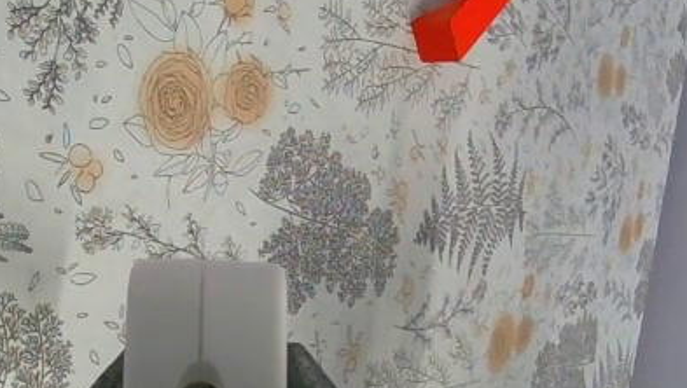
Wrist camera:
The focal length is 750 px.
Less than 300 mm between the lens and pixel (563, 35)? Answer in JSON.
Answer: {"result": false}
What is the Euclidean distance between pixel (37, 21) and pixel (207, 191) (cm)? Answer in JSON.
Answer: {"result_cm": 10.1}
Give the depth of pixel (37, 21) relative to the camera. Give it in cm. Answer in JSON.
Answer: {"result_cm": 24.6}
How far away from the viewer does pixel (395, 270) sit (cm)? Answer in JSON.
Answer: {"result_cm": 44.6}
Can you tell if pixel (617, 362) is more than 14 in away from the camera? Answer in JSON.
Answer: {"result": true}
